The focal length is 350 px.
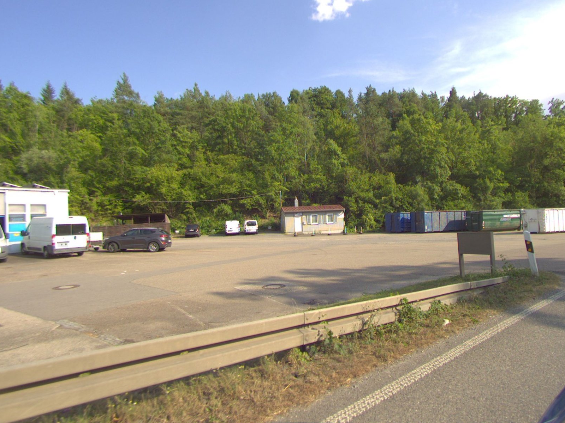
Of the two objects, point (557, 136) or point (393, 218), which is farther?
point (557, 136)

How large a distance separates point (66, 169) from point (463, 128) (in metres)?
64.6

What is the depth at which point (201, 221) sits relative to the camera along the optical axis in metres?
53.0

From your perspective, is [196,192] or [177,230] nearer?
[177,230]

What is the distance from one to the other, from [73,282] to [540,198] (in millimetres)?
68962

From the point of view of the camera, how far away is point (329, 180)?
184ft

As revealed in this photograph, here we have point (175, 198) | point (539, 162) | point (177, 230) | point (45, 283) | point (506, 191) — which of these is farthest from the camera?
point (506, 191)

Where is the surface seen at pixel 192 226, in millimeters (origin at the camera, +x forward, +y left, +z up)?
(45869, 11480, -1884)

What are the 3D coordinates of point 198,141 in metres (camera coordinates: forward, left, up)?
(63.15, 14.85, 12.09)

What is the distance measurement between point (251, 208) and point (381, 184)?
21502 mm

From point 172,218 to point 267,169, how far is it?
18706mm

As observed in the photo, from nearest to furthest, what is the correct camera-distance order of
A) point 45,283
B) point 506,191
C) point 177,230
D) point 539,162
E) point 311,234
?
point 45,283, point 311,234, point 177,230, point 539,162, point 506,191

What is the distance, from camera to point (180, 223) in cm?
5196

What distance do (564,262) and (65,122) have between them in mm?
79439

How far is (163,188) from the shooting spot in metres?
52.5

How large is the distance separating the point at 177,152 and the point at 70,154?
17776 millimetres

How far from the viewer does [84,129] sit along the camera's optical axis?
6412 centimetres

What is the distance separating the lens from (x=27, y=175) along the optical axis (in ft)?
174

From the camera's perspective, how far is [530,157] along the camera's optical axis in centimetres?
5786

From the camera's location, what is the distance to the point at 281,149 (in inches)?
2183

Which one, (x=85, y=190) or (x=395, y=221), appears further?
(x=85, y=190)

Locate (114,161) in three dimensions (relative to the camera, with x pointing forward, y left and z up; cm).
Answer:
(5364, 2511, 723)

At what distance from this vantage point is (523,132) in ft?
187
